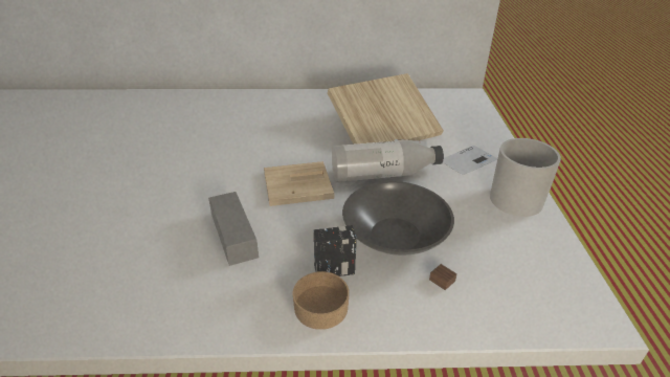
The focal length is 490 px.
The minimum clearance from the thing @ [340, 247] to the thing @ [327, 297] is 1.1 cm.
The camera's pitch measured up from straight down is 54 degrees.
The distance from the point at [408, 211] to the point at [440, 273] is 12.2 cm.
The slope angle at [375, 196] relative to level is 47 degrees.
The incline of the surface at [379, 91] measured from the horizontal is 24 degrees.
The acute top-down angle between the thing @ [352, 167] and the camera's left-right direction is 10 degrees.
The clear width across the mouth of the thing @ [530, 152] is 7.4 cm.
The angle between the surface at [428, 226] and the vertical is 53 degrees.
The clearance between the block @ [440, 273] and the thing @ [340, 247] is 9.2 cm.
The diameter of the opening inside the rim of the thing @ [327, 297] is 6.0 cm.
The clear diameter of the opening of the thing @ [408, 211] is 13.8 cm.
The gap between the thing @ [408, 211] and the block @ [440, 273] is 2.2 cm.
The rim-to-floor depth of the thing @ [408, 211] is 3.6 cm.
